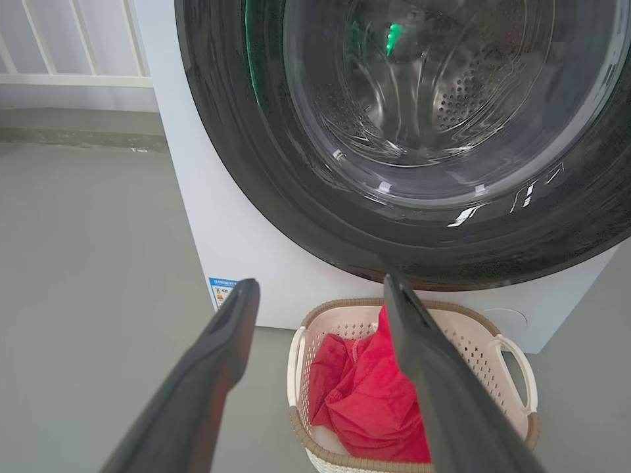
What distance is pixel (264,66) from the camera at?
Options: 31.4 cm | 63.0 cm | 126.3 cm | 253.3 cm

31.4 cm

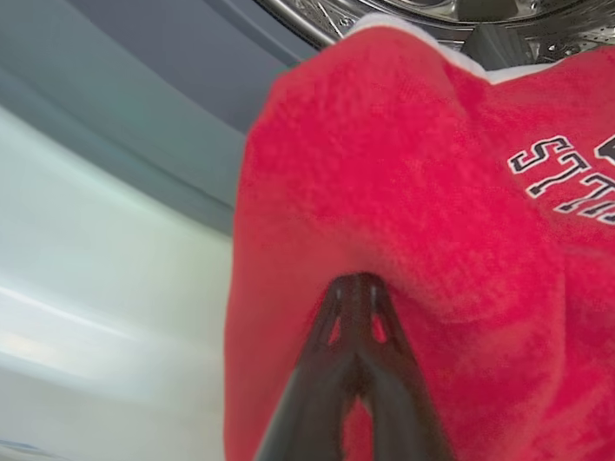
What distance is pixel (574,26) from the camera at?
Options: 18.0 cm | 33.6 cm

33.6 cm

